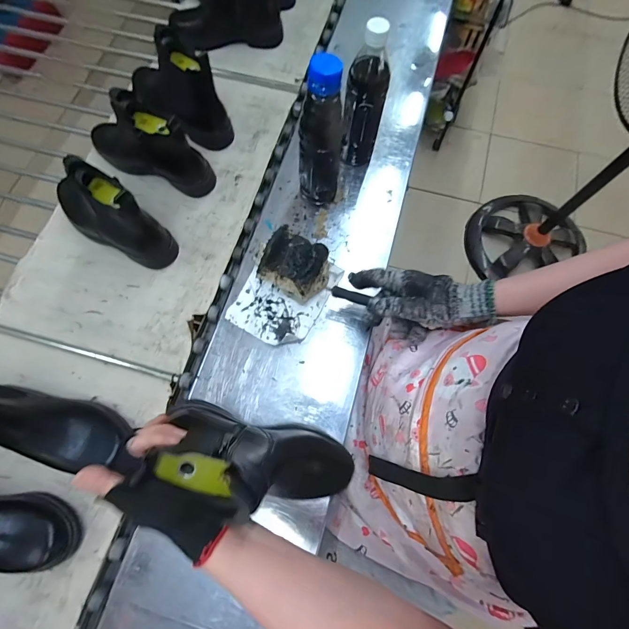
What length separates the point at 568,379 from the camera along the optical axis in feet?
0.70

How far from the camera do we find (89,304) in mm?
556

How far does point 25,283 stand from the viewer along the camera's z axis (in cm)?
56.7

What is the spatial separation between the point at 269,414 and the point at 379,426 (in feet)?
0.50

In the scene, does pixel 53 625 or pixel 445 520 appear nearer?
pixel 445 520

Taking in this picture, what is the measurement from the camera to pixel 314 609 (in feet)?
0.89

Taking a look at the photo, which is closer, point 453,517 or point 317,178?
point 453,517

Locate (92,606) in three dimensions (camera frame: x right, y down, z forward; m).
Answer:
(-0.281, 0.370, 0.430)

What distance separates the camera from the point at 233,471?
0.29 m

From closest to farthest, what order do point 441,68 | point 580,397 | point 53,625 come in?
point 580,397 < point 53,625 < point 441,68

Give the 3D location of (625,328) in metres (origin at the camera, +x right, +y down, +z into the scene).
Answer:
(0.191, 0.009, 0.208)

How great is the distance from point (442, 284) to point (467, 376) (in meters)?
0.12

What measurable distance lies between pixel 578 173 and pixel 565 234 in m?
0.43

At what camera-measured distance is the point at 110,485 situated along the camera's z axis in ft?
0.89

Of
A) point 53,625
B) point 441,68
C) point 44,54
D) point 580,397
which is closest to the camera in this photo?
point 580,397

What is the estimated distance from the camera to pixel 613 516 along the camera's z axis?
167mm

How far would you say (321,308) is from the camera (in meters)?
0.53

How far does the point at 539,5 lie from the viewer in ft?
5.45

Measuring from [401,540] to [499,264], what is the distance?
1.20 meters

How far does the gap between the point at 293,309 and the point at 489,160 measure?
149.0cm

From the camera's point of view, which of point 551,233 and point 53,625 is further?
point 551,233

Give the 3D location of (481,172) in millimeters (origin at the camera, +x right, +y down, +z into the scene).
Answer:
(776, -658, 1571)

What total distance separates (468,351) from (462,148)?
1462mm
